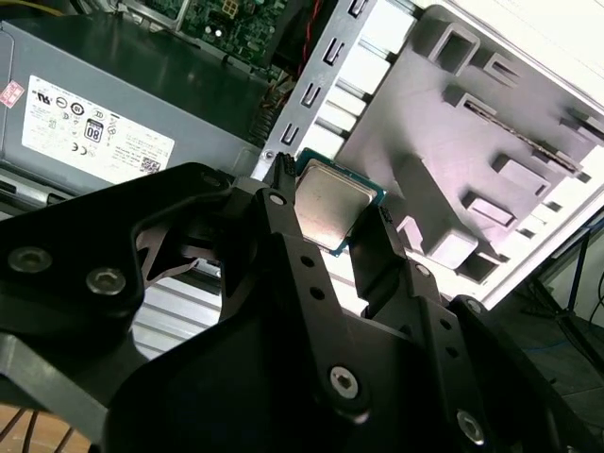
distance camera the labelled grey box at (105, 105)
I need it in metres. ~0.198 m
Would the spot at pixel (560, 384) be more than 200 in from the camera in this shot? no
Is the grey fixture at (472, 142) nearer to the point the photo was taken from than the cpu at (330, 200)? no
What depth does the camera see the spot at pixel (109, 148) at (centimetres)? ~21.1 cm
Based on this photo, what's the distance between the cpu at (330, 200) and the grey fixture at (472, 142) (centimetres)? ~27.6 cm
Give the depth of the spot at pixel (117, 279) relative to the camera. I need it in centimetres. ~6.7 cm
